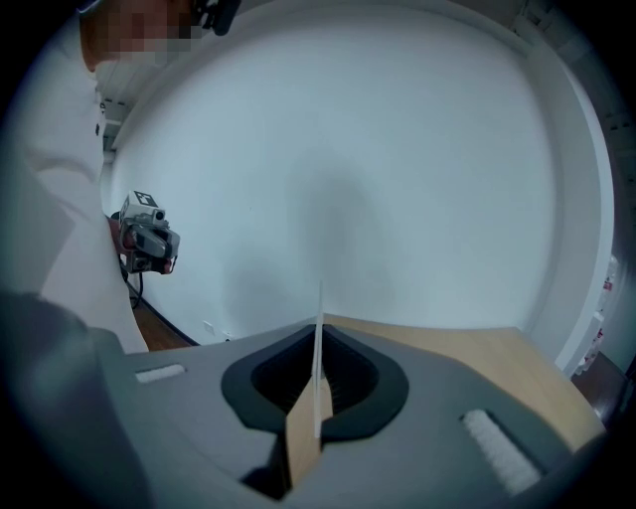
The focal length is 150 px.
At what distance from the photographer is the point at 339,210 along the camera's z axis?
473mm

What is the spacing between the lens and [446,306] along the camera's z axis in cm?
42.0

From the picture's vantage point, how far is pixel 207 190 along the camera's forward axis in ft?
2.067

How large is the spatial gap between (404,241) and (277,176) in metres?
0.496

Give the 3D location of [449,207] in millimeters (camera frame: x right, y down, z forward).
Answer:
(408, -142, 373)

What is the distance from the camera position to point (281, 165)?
502mm

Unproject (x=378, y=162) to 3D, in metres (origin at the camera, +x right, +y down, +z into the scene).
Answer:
(0.184, -0.283, 0.413)

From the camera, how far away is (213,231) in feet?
2.142

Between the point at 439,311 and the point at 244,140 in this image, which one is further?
the point at 244,140

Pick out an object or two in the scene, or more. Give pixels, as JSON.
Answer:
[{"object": "card", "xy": [319, 327]}]

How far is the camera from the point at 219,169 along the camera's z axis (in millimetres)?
591

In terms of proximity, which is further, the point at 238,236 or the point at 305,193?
the point at 238,236

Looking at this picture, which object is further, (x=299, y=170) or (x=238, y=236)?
(x=238, y=236)

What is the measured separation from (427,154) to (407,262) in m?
0.356

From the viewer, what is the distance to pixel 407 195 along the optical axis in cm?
40.5

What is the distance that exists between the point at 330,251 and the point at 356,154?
330 mm

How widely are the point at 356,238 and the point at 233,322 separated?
0.775 m

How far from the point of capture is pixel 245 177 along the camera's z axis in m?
0.553
